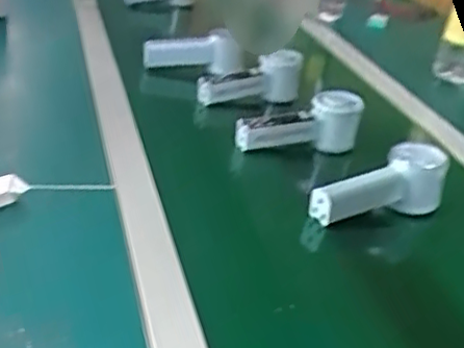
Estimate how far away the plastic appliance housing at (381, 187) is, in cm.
66.1
